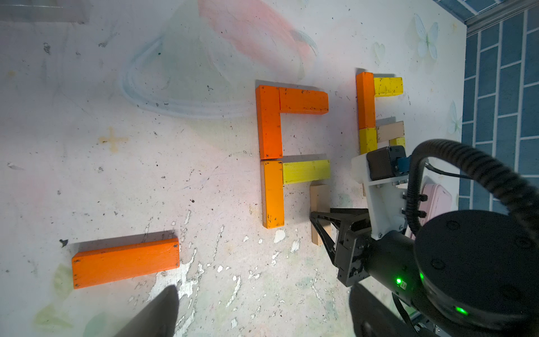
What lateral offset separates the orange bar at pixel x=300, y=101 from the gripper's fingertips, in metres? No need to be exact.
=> right 0.05 m
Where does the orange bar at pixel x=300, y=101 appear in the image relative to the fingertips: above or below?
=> above
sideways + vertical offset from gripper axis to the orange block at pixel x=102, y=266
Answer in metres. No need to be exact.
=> left 0.15 m, then down 0.06 m
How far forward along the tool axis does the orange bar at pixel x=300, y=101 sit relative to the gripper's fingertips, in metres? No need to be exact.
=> 0.23 m
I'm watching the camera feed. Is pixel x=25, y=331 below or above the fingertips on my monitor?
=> below
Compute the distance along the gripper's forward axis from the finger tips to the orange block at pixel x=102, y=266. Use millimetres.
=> 64 mm
